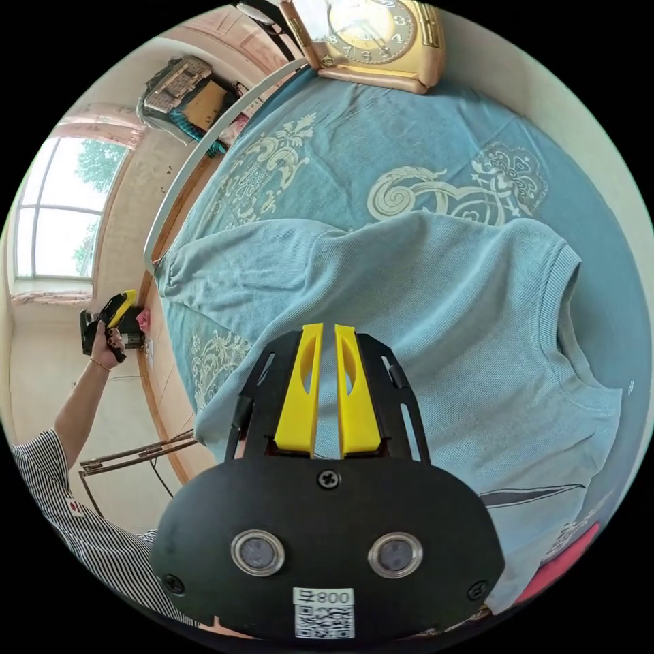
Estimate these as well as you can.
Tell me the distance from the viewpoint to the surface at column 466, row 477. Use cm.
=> The z-distance from the camera to the surface at column 466, row 477 is 18.0 centimetres.
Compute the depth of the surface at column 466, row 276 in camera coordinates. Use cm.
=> The z-distance from the camera to the surface at column 466, row 276 is 17.9 centimetres.
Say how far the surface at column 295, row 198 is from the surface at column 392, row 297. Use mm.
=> From the surface at column 295, row 198 to the surface at column 392, row 297 it is 251 millimetres.
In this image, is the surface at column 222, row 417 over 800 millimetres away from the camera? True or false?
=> False
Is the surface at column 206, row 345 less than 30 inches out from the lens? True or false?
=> True
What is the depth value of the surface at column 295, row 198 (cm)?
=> The surface at column 295, row 198 is at a depth of 29.2 centimetres.
